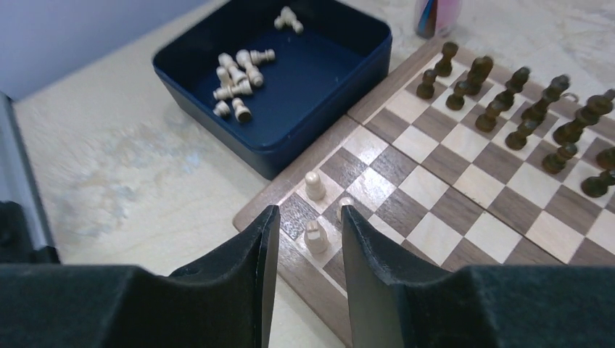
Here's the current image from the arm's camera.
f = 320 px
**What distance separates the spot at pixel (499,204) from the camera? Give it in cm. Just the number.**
24.1

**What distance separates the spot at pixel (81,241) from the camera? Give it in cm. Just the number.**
29.5

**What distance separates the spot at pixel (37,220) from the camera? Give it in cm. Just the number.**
30.6

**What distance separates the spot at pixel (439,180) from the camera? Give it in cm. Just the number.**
25.6

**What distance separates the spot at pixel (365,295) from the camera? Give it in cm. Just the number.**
7.8

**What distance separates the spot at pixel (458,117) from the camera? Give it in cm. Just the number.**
28.3

